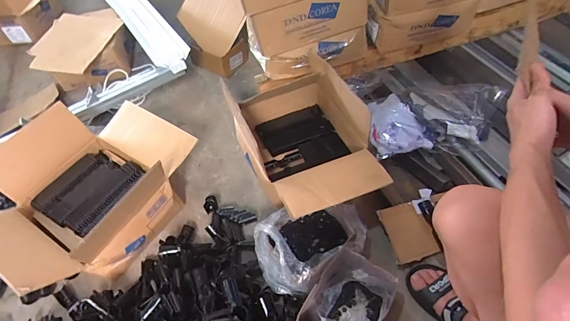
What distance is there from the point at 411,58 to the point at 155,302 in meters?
1.055

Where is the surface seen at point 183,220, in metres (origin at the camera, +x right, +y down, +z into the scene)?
(-0.289, 0.173, 0.969)

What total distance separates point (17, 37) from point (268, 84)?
129.1 cm

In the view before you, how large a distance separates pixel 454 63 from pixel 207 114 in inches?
34.78

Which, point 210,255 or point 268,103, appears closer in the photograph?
point 210,255

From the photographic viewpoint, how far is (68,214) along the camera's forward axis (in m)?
0.854

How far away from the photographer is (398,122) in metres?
0.950

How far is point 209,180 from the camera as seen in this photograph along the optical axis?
3.401 feet

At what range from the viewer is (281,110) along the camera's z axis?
1.110 meters

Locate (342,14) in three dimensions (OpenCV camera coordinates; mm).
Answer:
(154, -391, 911)

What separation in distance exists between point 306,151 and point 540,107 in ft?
2.149

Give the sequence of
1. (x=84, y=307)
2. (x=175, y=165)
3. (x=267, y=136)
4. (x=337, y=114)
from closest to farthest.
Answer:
(x=84, y=307) → (x=175, y=165) → (x=337, y=114) → (x=267, y=136)

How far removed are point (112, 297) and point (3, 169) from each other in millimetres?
441

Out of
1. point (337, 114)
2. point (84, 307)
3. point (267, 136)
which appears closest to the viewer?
point (84, 307)

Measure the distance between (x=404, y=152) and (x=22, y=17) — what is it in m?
1.674

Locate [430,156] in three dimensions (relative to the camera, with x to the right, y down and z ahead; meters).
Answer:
(0.422, -0.011, 0.984)

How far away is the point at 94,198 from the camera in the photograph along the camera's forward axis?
891mm

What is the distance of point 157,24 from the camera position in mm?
1202

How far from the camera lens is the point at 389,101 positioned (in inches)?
39.71

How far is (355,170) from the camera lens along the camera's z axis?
2.751 feet

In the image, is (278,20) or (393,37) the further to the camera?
(393,37)

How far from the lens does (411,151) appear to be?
0.960m

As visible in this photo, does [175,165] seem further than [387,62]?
No
